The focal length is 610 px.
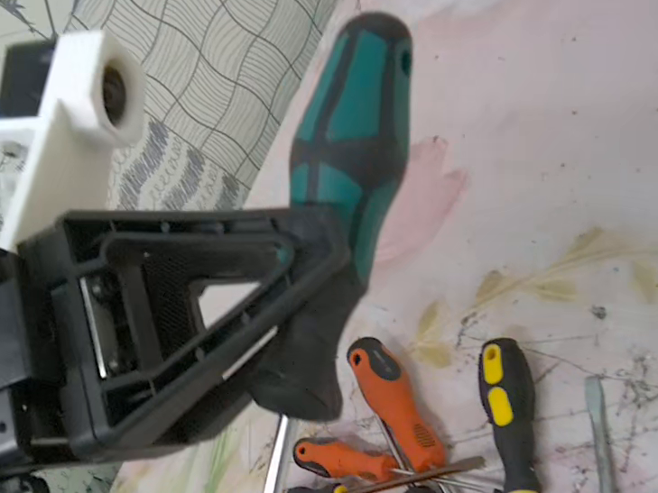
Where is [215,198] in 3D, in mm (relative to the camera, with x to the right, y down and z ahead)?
(-143, -53, 750)

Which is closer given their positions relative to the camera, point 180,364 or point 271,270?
point 180,364

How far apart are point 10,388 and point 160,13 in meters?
0.628

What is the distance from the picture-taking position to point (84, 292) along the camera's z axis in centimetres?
16.1

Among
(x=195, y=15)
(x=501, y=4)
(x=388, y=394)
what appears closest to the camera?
(x=388, y=394)

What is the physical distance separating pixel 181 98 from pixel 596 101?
437 mm

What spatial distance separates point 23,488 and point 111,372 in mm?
76

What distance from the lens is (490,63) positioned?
53.4cm

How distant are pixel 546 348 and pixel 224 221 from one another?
10.38 inches

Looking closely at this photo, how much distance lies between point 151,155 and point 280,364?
1.886 feet

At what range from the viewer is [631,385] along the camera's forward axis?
34.0 centimetres

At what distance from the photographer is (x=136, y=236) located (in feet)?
0.549

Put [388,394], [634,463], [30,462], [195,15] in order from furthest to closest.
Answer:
1. [195,15]
2. [388,394]
3. [634,463]
4. [30,462]

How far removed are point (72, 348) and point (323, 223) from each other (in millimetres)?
76

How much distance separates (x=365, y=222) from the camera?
180 mm

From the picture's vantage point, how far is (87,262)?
163mm

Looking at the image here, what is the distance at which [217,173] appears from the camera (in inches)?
29.53

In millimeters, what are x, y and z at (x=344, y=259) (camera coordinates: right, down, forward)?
(3, 4, 169)

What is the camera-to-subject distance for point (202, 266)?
0.590 ft

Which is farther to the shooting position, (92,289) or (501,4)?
(501,4)

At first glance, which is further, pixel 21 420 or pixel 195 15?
pixel 195 15

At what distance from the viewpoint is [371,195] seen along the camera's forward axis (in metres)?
0.179

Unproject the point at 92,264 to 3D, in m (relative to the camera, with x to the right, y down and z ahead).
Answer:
(-0.067, 0.004, 0.163)
